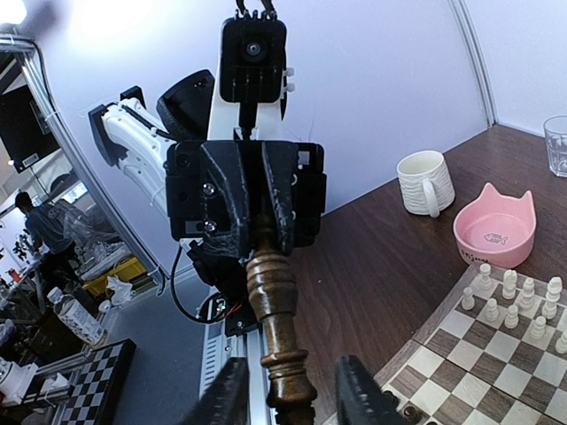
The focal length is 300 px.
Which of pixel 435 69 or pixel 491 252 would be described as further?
pixel 435 69

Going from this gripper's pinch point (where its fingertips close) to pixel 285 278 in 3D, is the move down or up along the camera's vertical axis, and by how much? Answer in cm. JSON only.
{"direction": "up", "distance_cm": 3.1}

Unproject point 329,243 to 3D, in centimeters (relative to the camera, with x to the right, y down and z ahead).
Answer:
(8.0, 6.5, 58.1)

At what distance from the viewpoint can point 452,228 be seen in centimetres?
44.7

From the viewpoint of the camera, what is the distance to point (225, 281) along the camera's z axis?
0.498 meters

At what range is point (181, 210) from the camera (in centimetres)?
18.4

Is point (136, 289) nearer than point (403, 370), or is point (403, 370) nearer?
point (403, 370)

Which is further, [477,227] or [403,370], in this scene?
[477,227]

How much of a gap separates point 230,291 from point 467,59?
0.804 m

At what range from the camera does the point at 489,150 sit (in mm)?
572

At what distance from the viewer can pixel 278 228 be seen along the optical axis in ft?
0.375

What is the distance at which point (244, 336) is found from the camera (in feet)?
1.516

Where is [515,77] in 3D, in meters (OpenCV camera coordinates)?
(0.546, -0.318, 0.531)

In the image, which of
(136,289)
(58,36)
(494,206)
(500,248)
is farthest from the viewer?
(136,289)

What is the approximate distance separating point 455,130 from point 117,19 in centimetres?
87.6

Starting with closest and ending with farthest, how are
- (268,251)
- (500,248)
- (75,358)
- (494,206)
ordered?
(268,251)
(500,248)
(494,206)
(75,358)

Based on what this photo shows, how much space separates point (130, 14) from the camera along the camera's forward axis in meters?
0.493

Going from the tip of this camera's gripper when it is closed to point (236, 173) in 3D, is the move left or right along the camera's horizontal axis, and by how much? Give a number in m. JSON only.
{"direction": "left", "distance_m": 0.025}

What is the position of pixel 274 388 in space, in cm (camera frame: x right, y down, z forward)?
(-0.4, 5.6, 8.4)

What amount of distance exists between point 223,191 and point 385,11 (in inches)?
26.89

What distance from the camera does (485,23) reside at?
0.523 metres

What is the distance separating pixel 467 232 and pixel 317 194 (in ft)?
1.086

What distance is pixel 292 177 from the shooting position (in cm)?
14.4

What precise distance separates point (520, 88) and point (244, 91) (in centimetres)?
72.7

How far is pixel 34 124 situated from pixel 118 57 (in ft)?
0.998

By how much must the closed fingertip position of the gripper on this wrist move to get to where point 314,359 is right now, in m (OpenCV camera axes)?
(0.034, 0.146, 0.275)

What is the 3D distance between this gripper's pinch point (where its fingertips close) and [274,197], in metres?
0.068
